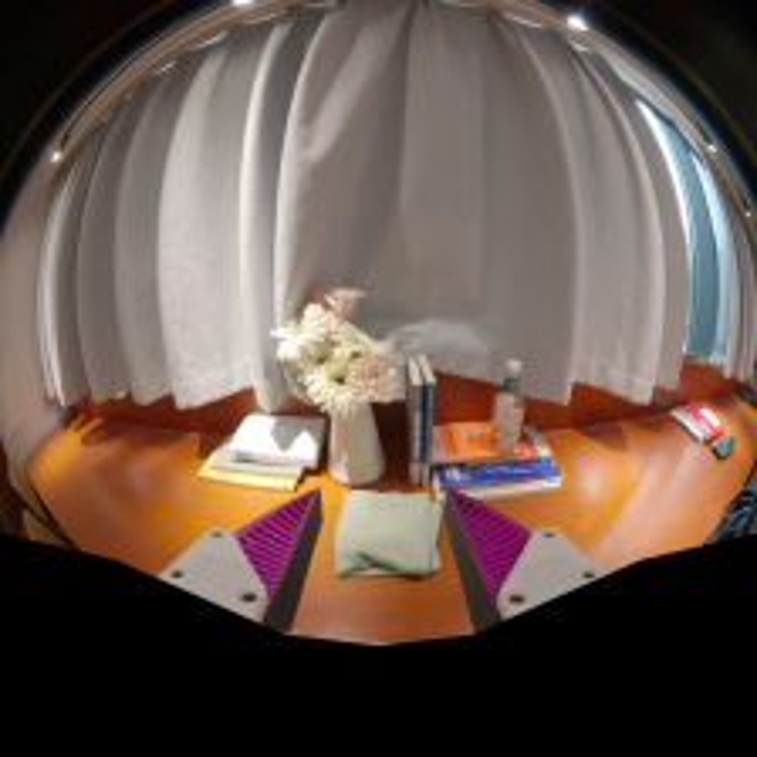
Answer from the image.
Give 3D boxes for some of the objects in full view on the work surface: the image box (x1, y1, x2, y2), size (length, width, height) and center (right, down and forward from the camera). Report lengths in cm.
folded green cloth: [335, 490, 443, 575], [19.0, 17.8, 3.5], [1.5, 26.9, 47.6] cm

